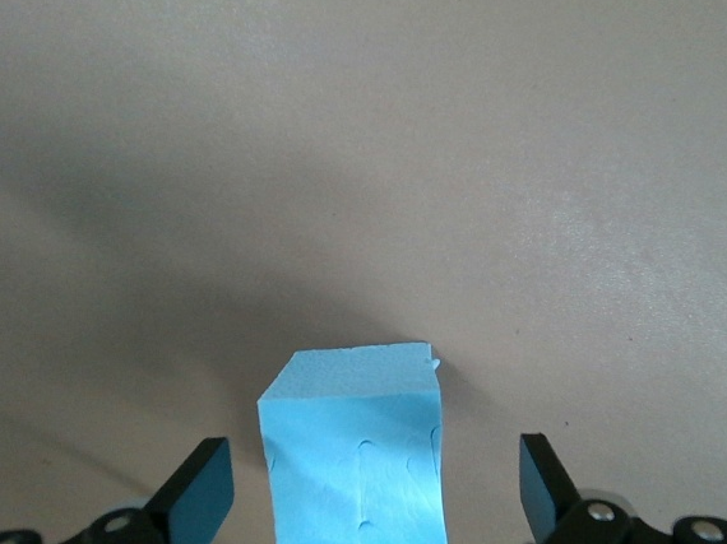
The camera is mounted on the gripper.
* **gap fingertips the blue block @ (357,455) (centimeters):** 2.6
